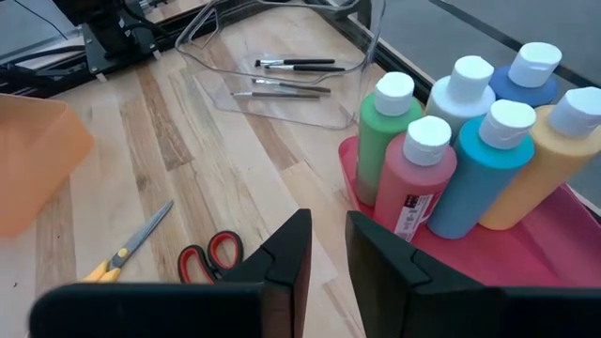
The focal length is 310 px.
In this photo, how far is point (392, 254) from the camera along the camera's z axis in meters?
0.07

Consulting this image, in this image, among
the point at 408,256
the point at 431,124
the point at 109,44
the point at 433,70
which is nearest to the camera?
the point at 408,256

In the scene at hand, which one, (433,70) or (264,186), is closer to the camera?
(264,186)

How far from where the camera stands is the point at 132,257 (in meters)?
0.35

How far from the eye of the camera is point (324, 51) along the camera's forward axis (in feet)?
1.73

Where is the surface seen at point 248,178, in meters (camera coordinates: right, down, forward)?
(-0.069, 0.010, 0.396)

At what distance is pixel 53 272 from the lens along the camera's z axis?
35.5cm

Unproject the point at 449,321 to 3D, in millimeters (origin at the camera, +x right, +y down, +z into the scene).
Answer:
(22, 23, 46)

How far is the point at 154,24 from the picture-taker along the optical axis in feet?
1.91

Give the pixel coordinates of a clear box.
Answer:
(283, 79)

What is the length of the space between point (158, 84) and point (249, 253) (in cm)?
36.4

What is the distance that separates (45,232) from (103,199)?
78 mm

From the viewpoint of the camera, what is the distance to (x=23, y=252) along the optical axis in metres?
0.38

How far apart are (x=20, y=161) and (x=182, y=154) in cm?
18.8

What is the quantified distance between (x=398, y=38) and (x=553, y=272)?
1870mm

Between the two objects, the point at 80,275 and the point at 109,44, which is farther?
the point at 109,44

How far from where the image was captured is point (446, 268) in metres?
0.06

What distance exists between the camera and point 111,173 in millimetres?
431
